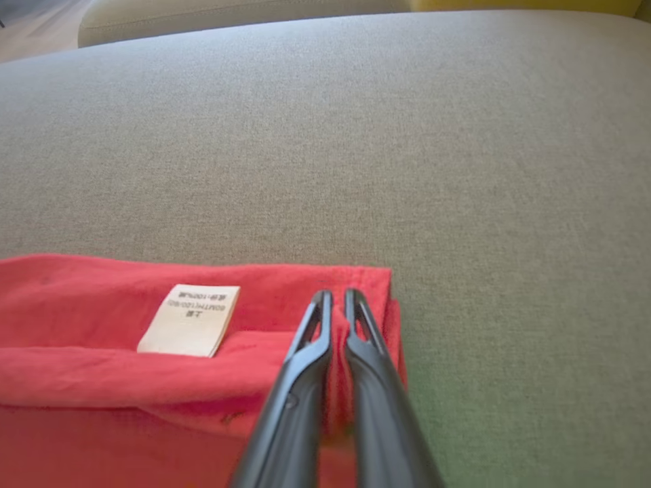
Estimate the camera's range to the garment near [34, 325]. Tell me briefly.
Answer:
The camera sees the garment near [34, 325] at a depth of 0.160 m.
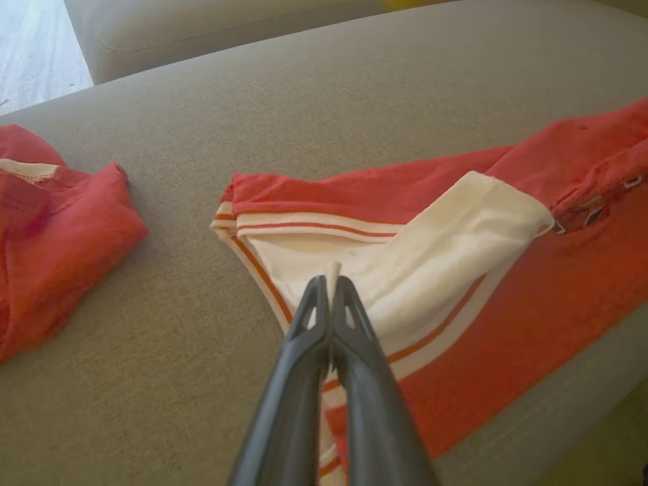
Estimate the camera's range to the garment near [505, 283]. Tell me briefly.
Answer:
The camera sees the garment near [505, 283] at a depth of 0.186 m.
